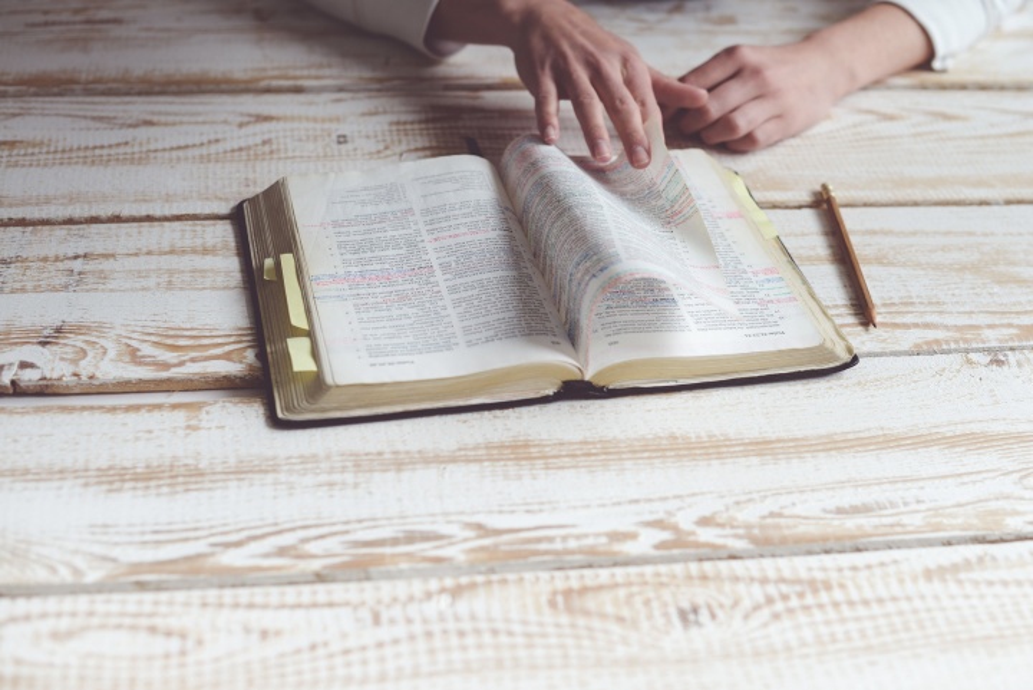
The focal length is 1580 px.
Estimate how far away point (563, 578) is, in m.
0.767
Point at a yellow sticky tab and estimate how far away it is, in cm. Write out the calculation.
Position in the image: (293, 293)
Opposite edges: (284, 254), (303, 330)
Apparent size = √((303 - 284)² + (330 - 254)²) = 78 px
Actual size ≈ 4.3 cm
Depth = focal length · actual size / apparent size = 1580 · 4.3 / 78 = 87.1 cm
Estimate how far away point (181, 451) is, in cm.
80.5
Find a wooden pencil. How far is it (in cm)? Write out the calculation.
Position in the image: (850, 254)
Opposite edges: (825, 184), (875, 326)
Apparent size = √((875 - 825)² + (326 - 184)²) = 151 px
Actual size ≈ 8.8 cm
Depth = focal length · actual size / apparent size = 1580 · 8.8 / 151 = 92.1 cm
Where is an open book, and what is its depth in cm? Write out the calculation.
Position in the image: (522, 283)
Opposite edges: (256, 287), (802, 279)
Apparent size = √((802 - 256)² + (287 - 279)²) = 546 px
Actual size ≈ 30.1 cm
Depth = focal length · actual size / apparent size = 1580 · 30.1 / 546 = 87.1 cm
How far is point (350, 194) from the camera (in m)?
0.933
